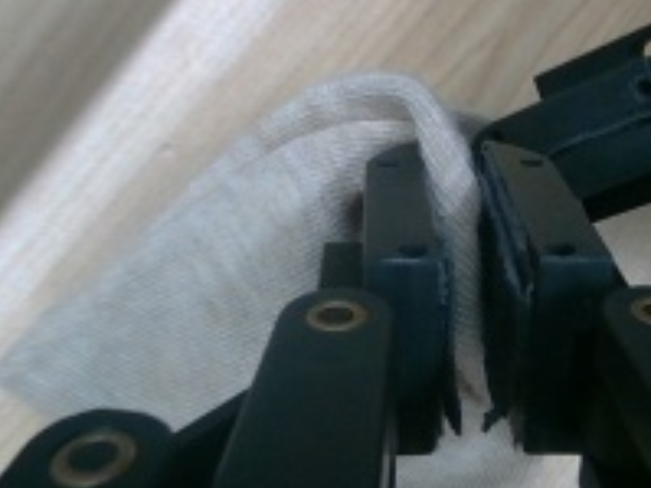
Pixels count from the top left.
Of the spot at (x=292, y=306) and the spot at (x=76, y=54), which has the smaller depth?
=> the spot at (x=292, y=306)
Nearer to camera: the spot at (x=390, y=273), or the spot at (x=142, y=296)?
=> the spot at (x=390, y=273)
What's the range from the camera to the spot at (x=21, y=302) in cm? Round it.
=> 14 cm
